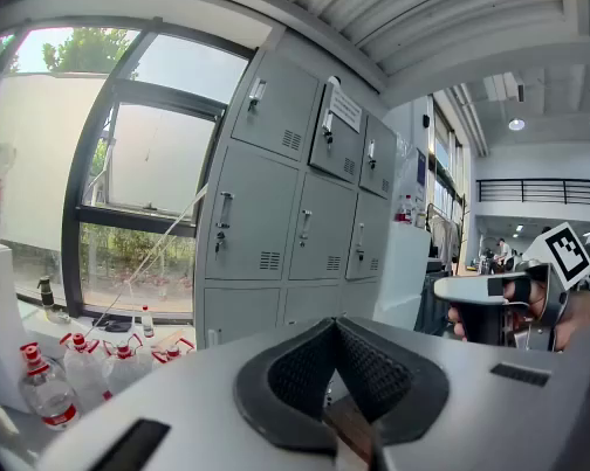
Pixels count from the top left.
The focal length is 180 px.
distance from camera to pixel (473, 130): 315 cm
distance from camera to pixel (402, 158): 108 cm
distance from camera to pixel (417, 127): 186 cm
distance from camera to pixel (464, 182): 377 cm
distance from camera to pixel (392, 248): 94 cm
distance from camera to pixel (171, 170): 119 cm
